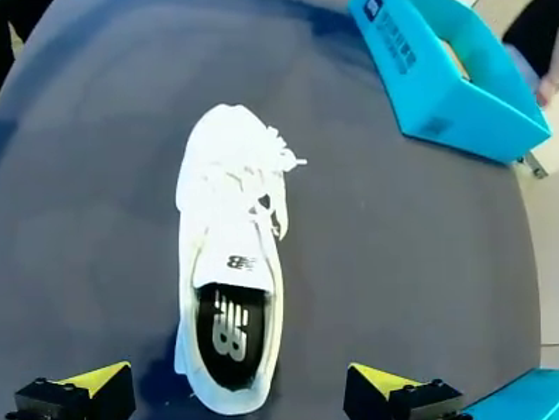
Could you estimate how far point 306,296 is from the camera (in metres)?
0.300

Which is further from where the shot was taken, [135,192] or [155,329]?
[135,192]

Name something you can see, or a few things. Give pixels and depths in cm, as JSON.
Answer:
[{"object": "shoe", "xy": [227, 252], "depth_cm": 19.2}]

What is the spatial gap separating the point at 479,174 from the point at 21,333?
709mm

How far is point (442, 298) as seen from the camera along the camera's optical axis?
0.341 m

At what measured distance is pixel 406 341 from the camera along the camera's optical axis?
0.308 metres

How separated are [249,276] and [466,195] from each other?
40.4 centimetres

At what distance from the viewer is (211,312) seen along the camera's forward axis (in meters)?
0.185

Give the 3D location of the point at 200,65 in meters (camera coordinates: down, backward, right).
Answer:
(-0.211, -0.380, -0.104)

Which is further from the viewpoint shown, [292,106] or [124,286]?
[292,106]

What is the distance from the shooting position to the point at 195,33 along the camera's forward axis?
406 mm

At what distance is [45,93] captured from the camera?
0.317 metres

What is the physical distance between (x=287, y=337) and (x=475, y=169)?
43.2 cm

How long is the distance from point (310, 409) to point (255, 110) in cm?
35.7

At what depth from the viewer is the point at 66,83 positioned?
12.95 inches

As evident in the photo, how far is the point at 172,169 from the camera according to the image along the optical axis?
0.315 meters

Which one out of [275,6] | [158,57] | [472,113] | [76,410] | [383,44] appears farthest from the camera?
[275,6]

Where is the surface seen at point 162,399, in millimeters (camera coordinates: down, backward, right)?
(183, -229, -111)
